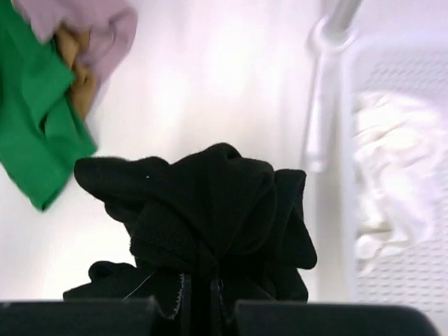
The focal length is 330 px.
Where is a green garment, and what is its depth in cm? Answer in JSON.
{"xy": [15, 80], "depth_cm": 41.1}
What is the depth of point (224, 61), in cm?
45.3
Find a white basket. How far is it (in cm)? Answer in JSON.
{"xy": [423, 65], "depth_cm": 36.1}
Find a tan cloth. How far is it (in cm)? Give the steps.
Pixel: (72, 43)
Edge pixels: (71, 31), (84, 117)
Size in the image = sqrt((84 - 71)**2 + (117 - 31)**2) = 87 px
Actual size ~ 11.4 cm
Distance = focal length * actual size / size in the image = 330 * 11.4 / 87 = 43.2 cm
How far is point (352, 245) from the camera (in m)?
0.311
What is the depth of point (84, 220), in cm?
43.7
